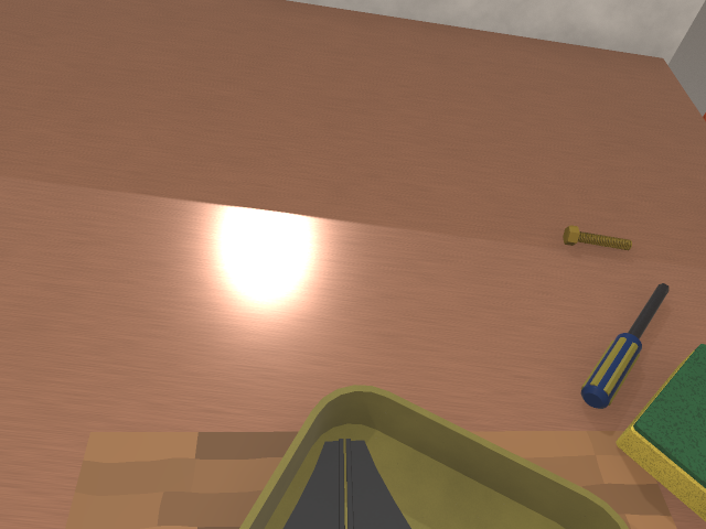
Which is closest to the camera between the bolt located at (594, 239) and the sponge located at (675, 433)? sponge
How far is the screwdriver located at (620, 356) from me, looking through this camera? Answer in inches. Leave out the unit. 15.8
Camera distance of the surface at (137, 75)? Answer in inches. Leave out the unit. 23.6
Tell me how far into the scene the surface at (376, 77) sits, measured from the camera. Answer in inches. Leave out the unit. 26.0
